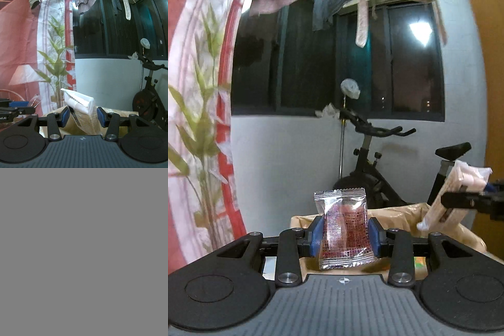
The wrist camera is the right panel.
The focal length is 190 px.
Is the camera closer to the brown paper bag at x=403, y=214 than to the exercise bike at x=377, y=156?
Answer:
yes
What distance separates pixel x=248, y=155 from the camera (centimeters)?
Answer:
Depth: 104.3 centimeters.
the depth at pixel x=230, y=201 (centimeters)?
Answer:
The camera is 65.6 centimeters from pixel x=230, y=201.
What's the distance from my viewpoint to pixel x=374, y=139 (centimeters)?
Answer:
Estimated at 159.7 centimeters.
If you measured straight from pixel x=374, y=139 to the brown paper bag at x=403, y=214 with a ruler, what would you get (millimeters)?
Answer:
Estimated: 1270 millimeters.
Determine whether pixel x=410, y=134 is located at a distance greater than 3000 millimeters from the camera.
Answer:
no
